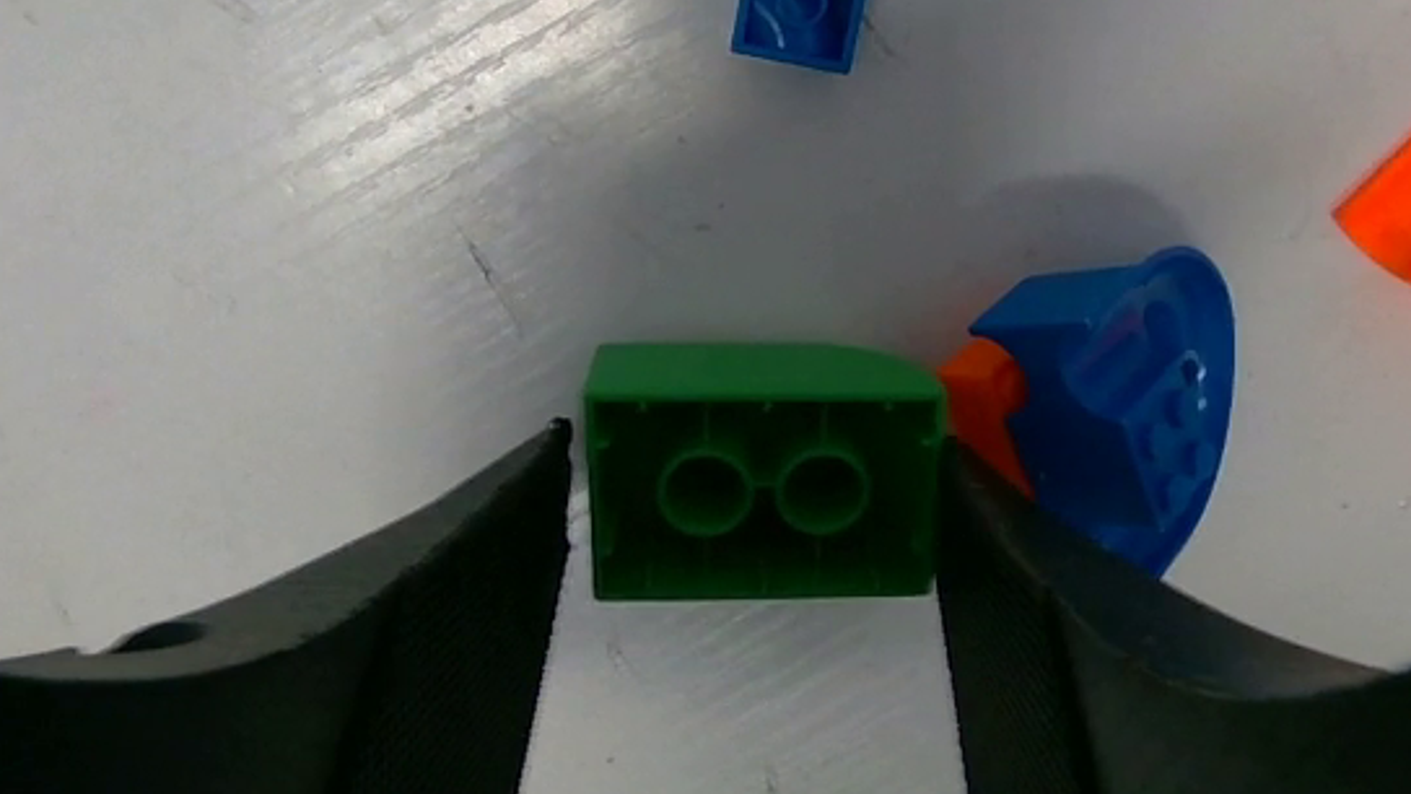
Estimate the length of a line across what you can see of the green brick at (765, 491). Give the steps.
Physical size ≈ 3.5 cm
Edges: (765, 346), (765, 598)
Size in pixels = 598 - 346 = 252 px
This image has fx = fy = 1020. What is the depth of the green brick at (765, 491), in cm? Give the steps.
Distance from the camera = focal length · physical size / size in pixels = 1020 · 3.5 / 252 = 14.2 cm
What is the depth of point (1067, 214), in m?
0.15
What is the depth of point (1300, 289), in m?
0.16
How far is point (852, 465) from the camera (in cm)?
13.5
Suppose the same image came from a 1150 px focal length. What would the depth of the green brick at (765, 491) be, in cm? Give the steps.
Distance from the camera = focal length · physical size / size in pixels = 1150 · 3.5 / 252 = 16.0 cm
